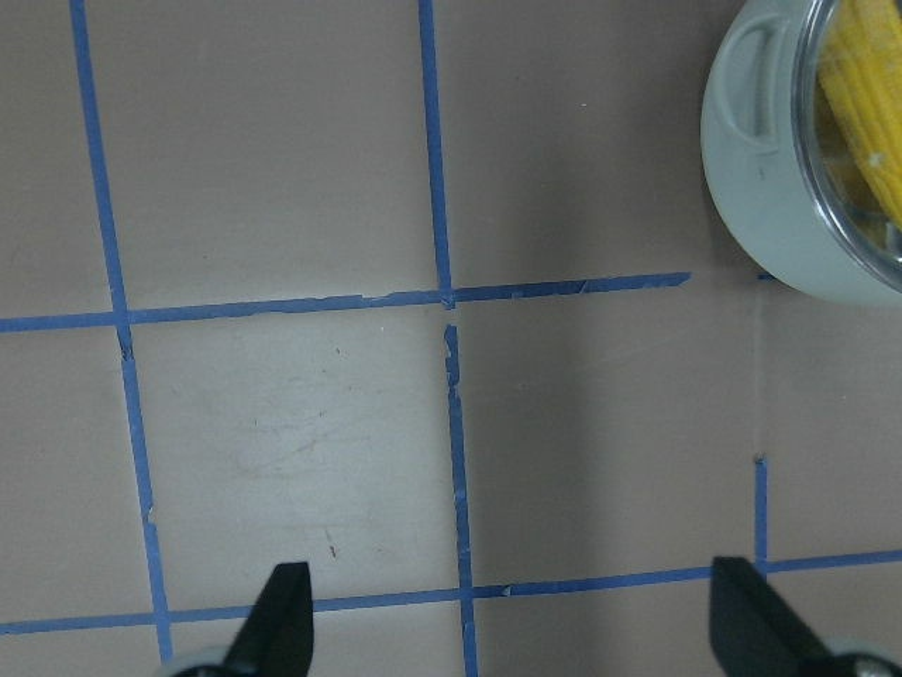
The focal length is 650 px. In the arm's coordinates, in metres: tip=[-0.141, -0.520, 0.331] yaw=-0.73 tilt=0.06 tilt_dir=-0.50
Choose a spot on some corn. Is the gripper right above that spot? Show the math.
Corn: pixel (860, 69)
Where the gripper would land: (450, 372)
Offset right in the picture ≈ 0.244 m
Offset up in the picture ≈ 0.189 m
Picture right, in the arm's axes = (cos(yaw), sin(yaw)) = (cos(-0.73), sin(-0.73)) = (0.745, -0.667)
Picture up, in the arm's axes = (-sin(yaw), cos(yaw)) = (0.667, 0.745)
Move = offset right * picture right + offset up * picture up = 0.244 * (0.745, -0.667) + 0.189 * (0.667, 0.745) = (0.308, -0.022) m
Goal = tip + move = (-0.141, -0.520) + (0.308, -0.022) = (0.167, -0.542) m
Length of the move = sqrt(0.308^2 + (-0.022)^2) = 0.309 m
Lined up (within 0.02 m)? 0.309 >= 0.02, so no
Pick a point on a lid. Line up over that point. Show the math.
Lid: pixel (847, 95)
Where the gripper would land: (450, 372)
Offset right in the picture ≈ 0.244 m
Offset up in the picture ≈ 0.177 m
Picture right, in the arm's axes = (cos(yaw), sin(yaw)) = (cos(-0.73), sin(-0.73)) = (0.745, -0.667)
Picture up, in the arm's axes = (-sin(yaw), cos(yaw)) = (0.667, 0.745)
Move = offset right * picture right + offset up * picture up = 0.244 * (0.745, -0.667) + 0.177 * (0.667, 0.745) = (0.300, -0.031) m
Goal = tip + move = (-0.141, -0.520) + (0.300, -0.031) = (0.159, -0.551) m
Length of the move = sqrt(0.300^2 + (-0.031)^2) = 0.302 m
Lined up to begin with (within 0.02 m)? 0.302 >= 0.02, so no
